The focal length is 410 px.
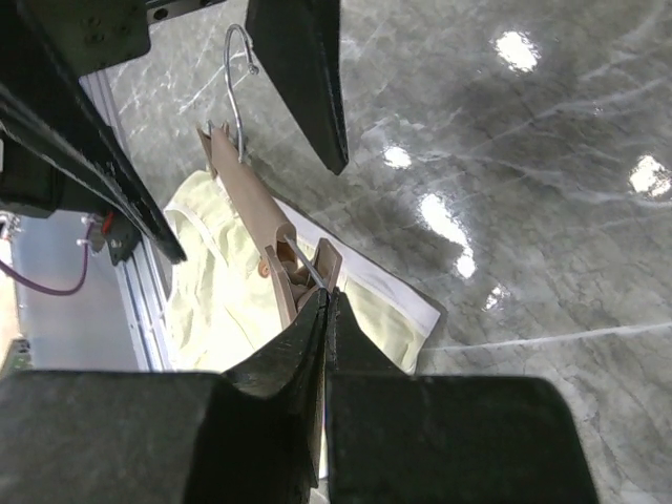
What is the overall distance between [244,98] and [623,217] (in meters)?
0.31

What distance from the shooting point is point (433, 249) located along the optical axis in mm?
238

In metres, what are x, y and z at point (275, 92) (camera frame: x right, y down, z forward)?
(-0.056, -0.129, 0.339)

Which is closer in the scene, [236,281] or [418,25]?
[418,25]

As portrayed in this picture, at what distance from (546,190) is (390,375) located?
0.637 feet

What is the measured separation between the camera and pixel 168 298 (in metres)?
0.44

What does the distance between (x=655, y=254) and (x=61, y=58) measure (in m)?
0.22

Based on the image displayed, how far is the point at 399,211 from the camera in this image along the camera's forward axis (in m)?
0.25

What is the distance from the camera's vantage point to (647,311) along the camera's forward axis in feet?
0.56

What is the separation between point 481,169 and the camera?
0.726 feet

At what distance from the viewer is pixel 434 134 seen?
241 millimetres

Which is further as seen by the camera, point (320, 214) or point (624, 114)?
point (320, 214)

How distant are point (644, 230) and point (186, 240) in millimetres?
357

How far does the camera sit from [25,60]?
0.10m

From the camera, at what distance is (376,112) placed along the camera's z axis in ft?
0.88

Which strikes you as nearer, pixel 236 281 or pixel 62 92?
pixel 62 92

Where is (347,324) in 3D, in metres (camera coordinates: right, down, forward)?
(0.001, 0.020, 0.108)

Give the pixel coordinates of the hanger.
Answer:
(247,191)
